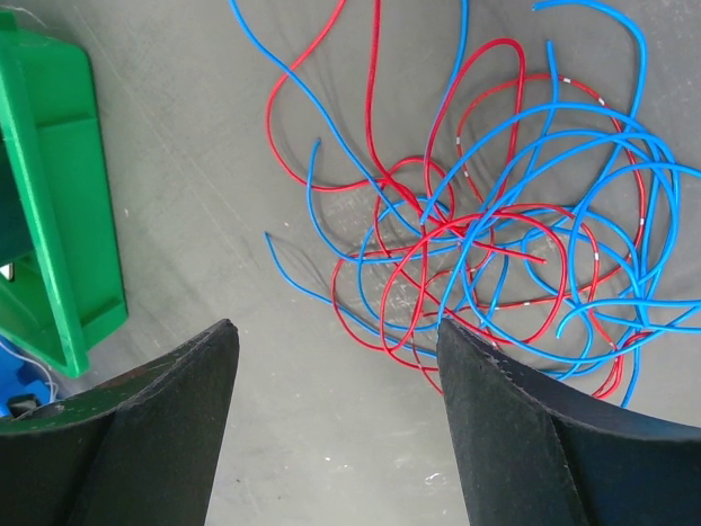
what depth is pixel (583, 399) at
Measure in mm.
83 millimetres

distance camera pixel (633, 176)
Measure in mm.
168 millimetres

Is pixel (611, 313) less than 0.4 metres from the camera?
yes

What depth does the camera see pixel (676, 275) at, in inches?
6.9 inches

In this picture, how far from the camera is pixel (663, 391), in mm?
200 millimetres

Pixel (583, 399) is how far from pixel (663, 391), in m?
0.157 metres

